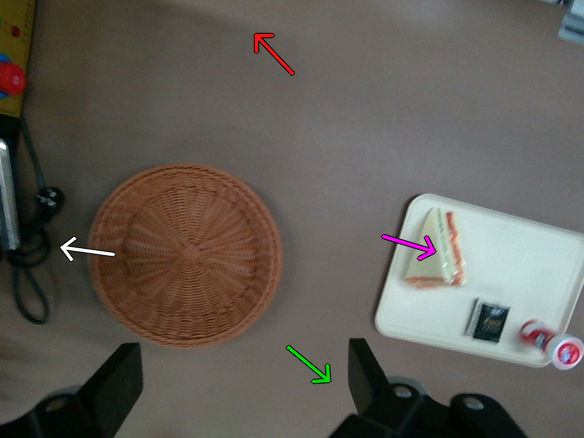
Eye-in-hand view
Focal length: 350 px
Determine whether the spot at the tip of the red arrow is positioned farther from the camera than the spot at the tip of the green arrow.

no

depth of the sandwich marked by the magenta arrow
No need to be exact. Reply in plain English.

About 62 cm.

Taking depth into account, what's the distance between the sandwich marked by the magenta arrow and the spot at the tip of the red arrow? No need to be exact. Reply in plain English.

Approximately 46 cm.

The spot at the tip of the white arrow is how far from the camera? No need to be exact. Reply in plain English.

It's about 58 cm away.

